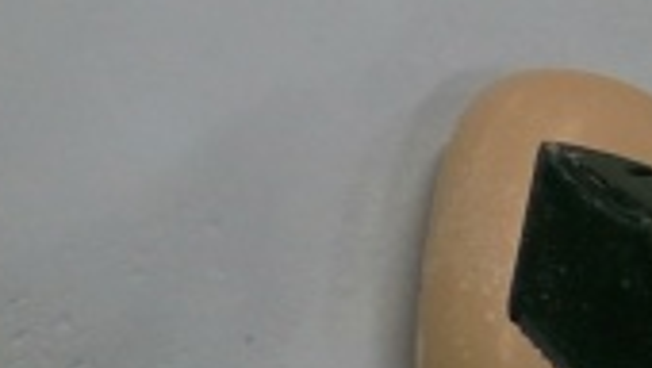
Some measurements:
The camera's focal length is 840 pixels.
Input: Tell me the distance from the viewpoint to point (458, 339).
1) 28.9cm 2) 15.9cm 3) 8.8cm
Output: 2) 15.9cm
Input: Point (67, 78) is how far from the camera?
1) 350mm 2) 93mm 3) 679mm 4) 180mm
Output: 4) 180mm
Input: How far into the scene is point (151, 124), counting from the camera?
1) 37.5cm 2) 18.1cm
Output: 2) 18.1cm
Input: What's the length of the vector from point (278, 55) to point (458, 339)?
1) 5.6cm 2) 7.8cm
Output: 2) 7.8cm
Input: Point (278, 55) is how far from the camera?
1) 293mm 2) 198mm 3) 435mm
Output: 2) 198mm
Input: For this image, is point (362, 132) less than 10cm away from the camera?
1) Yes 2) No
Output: 2) No
